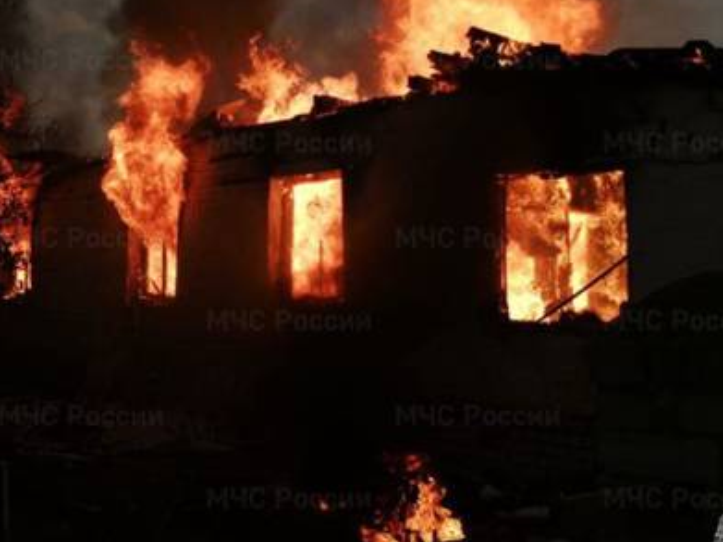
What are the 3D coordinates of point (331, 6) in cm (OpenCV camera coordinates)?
(-44, -398, 1258)

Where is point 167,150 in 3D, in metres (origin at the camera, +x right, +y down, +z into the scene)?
(-3.38, -2.09, 14.54)

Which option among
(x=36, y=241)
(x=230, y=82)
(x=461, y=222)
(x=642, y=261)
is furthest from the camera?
(x=36, y=241)

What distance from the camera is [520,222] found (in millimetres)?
15331

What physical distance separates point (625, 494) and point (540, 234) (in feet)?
35.2

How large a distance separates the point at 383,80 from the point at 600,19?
3206mm

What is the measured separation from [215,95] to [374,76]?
9.50 ft

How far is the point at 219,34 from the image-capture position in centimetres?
1299

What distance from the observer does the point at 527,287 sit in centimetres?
1553

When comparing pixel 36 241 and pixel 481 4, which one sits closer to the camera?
pixel 481 4

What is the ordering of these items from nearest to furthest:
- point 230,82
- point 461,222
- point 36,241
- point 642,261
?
point 642,261, point 461,222, point 230,82, point 36,241

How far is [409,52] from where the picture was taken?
41.1ft

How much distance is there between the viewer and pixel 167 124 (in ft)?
46.9

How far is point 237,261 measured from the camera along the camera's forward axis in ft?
45.0

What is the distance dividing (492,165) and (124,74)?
6.38 meters

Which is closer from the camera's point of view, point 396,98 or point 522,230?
point 396,98

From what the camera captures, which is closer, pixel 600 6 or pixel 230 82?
pixel 600 6

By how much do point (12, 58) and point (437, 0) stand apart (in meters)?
6.12

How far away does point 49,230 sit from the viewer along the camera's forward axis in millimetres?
18513

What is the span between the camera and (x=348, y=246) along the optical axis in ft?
40.1

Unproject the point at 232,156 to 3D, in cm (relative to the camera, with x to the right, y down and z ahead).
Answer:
(-215, -191, 1391)

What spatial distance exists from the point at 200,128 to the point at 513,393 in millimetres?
6987

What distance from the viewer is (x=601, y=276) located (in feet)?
32.1
